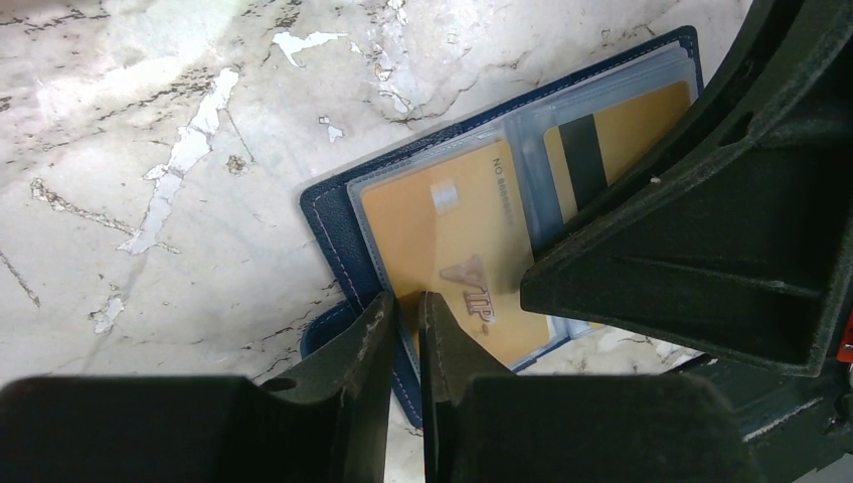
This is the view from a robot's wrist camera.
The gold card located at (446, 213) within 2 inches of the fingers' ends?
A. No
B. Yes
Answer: B
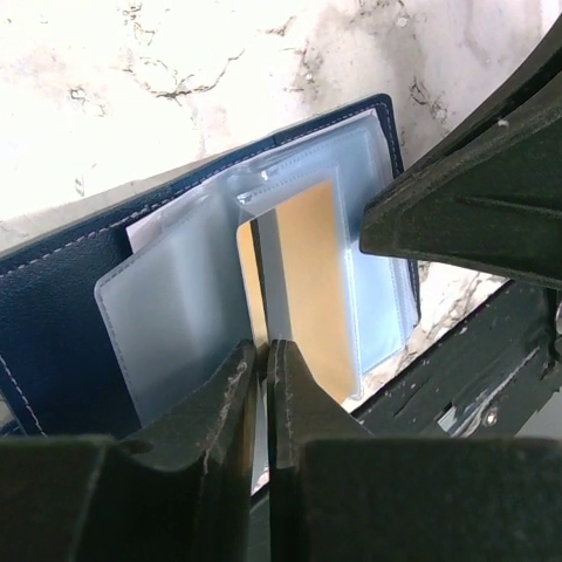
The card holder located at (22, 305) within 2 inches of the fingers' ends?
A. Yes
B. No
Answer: B
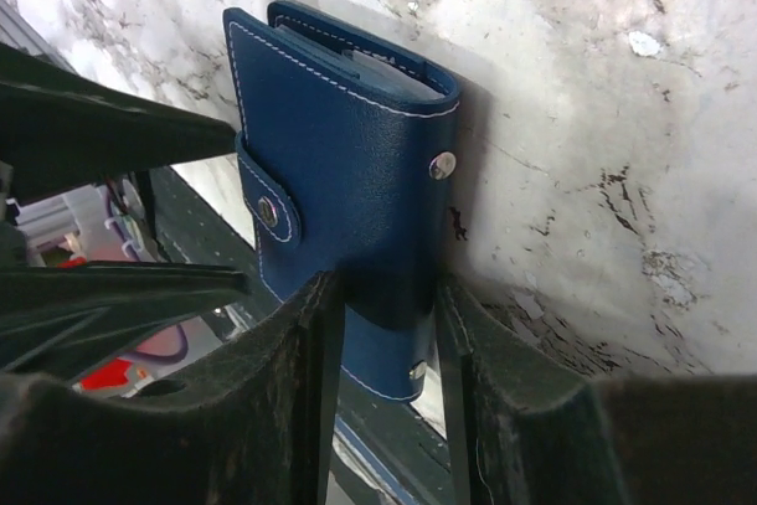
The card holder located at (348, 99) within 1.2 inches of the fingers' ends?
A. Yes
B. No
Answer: B
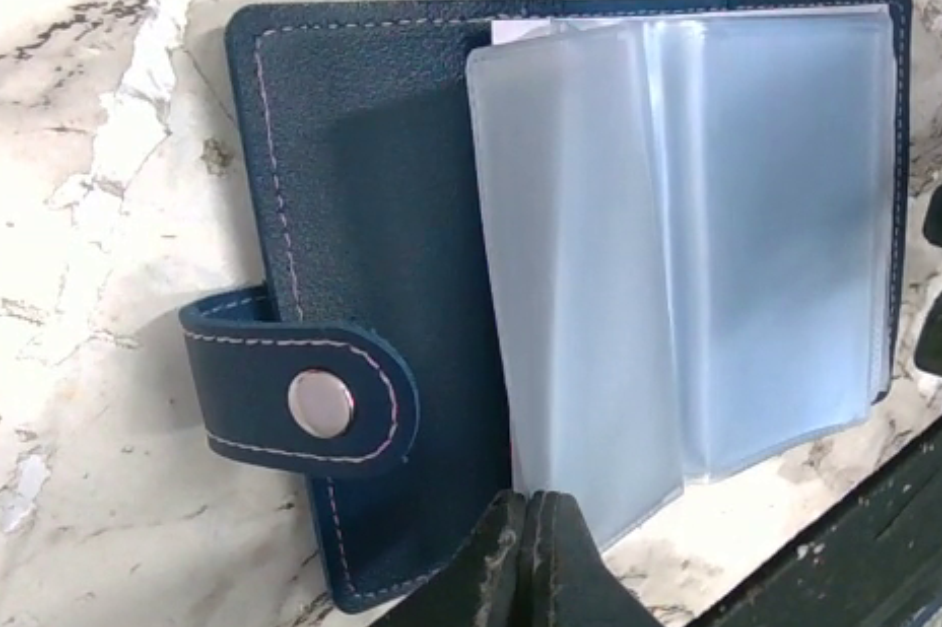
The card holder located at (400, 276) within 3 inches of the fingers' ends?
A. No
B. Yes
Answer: B
